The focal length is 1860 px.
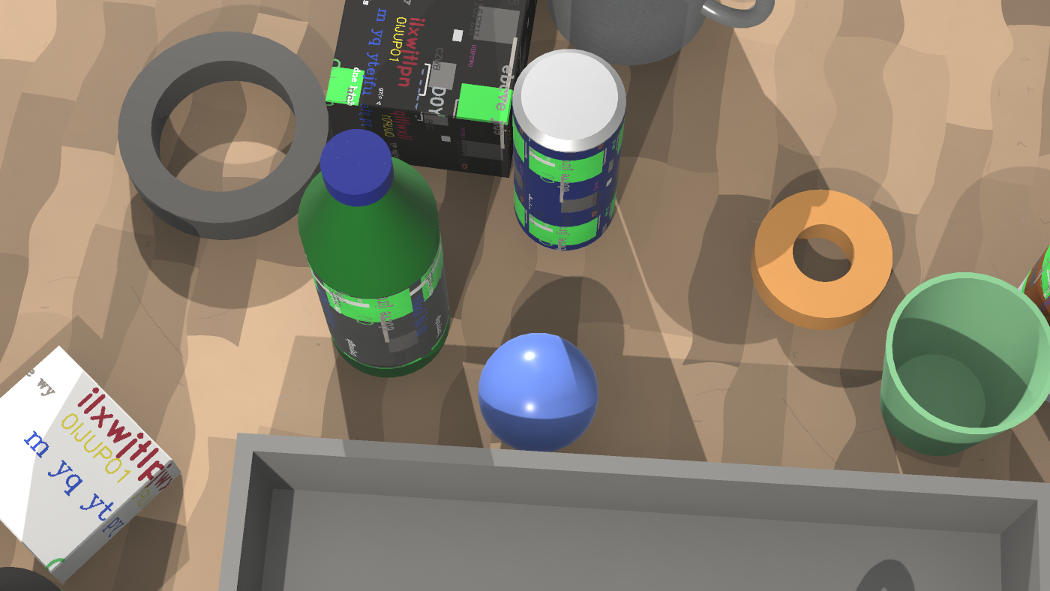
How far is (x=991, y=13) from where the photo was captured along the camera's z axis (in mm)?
1028

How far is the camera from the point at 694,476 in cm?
86.1

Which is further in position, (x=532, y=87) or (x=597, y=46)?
(x=597, y=46)

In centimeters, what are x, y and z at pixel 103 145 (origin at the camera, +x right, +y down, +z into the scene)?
(-22.7, -8.1, 100.1)

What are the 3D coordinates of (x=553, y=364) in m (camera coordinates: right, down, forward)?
(0.014, 0.033, 0.897)

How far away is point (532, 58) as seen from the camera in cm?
101.9

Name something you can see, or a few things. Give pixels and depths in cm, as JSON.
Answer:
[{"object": "can", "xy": [567, 148], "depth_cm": 85.6}]

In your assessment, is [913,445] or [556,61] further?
[913,445]

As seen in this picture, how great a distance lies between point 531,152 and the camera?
2.868 ft

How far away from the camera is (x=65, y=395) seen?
3.038 ft

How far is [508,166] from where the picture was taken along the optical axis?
0.980 m

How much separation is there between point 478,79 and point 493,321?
12.6cm

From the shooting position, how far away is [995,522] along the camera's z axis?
90.3 cm

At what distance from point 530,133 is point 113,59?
0.283 meters

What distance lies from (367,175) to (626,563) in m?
0.261

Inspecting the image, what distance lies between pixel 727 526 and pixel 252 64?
348 mm

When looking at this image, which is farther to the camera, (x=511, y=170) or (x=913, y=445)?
(x=511, y=170)

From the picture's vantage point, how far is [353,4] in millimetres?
953
